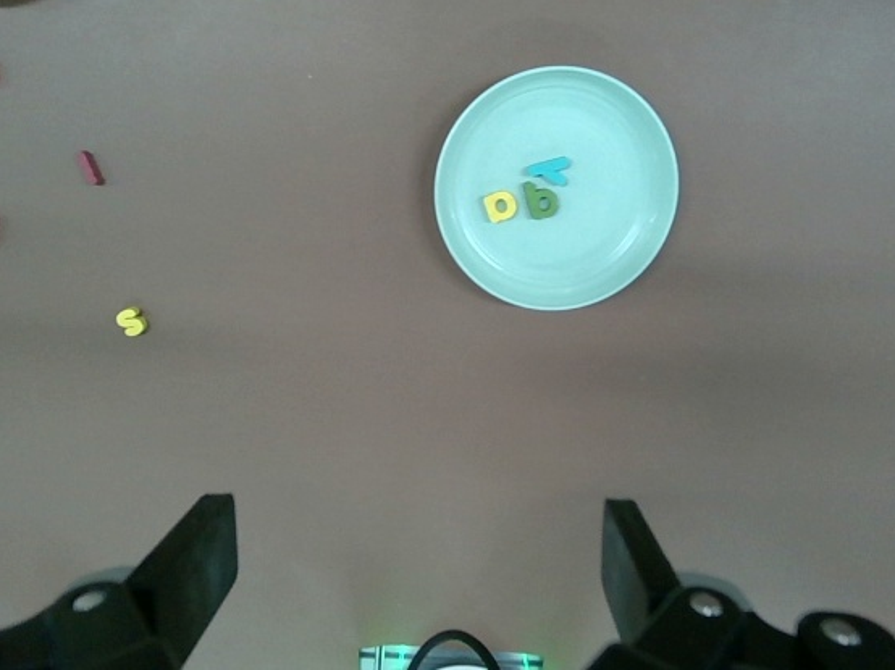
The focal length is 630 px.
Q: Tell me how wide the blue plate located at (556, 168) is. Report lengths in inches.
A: 7.8 in.
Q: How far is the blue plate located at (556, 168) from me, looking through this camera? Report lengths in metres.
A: 0.519 m.
